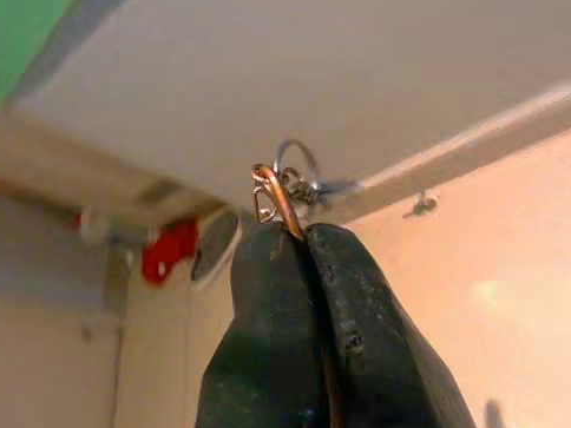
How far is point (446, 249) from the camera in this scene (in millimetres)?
825

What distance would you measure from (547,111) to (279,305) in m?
0.737

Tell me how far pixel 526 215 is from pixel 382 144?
25.1 centimetres

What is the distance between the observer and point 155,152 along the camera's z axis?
31.76 inches

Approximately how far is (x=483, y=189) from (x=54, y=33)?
68.3 centimetres

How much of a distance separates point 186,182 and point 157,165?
66 mm

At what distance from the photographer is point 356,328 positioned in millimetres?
64

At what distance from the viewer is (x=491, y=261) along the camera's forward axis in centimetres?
77.1

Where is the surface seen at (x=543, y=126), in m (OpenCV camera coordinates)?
(0.374, -0.127, 0.705)

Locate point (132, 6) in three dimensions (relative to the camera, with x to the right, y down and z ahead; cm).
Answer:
(-17.2, -23.3, 53.0)

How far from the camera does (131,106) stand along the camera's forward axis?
2.333ft

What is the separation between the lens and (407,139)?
75.3 cm

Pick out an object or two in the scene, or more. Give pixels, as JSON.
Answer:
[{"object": "keys", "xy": [288, 183]}]

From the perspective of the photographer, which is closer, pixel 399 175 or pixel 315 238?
pixel 315 238

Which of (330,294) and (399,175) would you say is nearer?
(330,294)

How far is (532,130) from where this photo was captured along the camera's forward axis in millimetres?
711

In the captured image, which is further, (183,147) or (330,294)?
(183,147)

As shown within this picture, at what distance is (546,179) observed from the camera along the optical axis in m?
0.757
